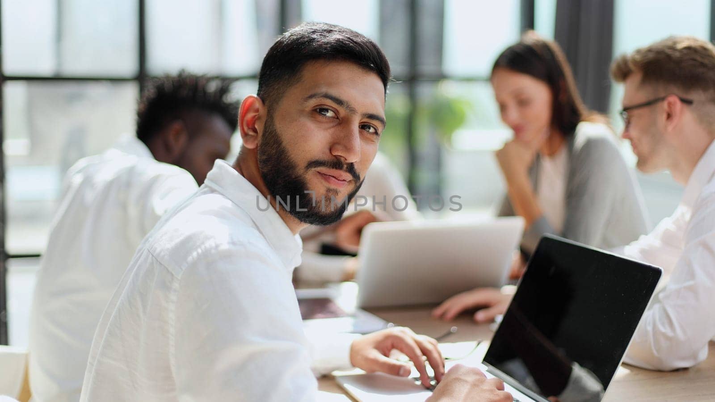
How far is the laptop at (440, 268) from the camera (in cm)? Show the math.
Edge pixels: (358, 259), (518, 250)
Physical span ≈ 24.1 cm
Span in pixels = √((518 - 358)² + (259 - 250)²) = 160 px
Focal length ≈ 1540 px
Distance = focal length × physical span / span in pixels = 1540 × 24.1 / 160 = 232.0 cm
